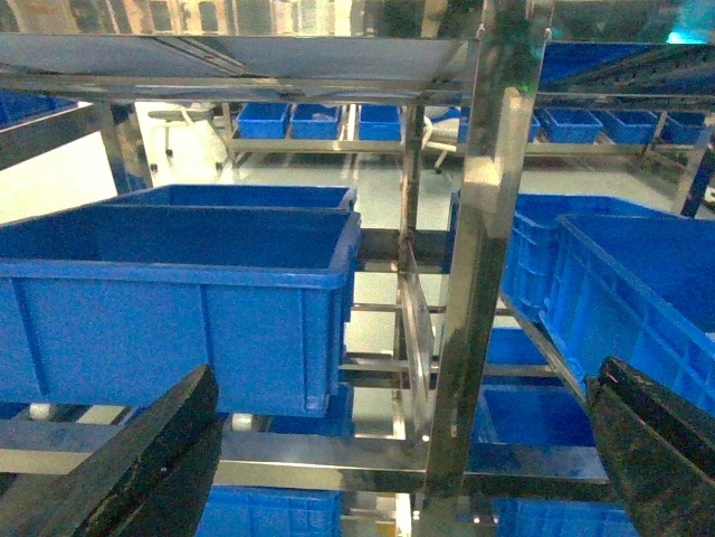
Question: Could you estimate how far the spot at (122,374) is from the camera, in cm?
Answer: Close to 48.5 cm.

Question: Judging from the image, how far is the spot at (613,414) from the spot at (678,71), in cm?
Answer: About 46.2 cm apart.

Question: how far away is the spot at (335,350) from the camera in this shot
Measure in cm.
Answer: It's about 49.0 cm away.

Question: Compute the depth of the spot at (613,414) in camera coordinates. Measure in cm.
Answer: The depth is 9.1 cm.

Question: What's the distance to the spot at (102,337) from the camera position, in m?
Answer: The depth is 0.468 m.

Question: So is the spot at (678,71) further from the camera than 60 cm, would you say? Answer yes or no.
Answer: no

